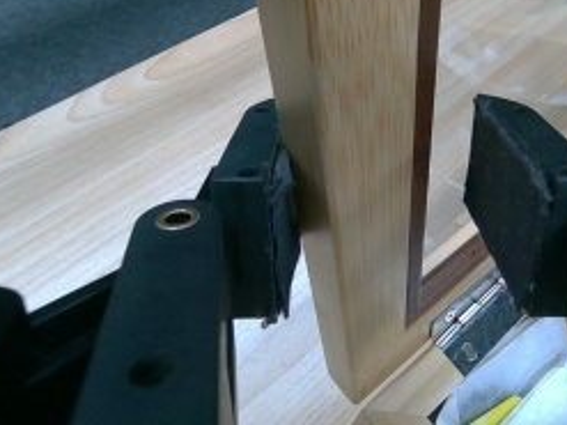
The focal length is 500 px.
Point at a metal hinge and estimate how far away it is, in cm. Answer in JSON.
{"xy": [480, 315], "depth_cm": 14.6}
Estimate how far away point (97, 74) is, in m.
1.163
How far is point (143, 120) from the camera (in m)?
0.270
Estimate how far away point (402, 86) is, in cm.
7.9
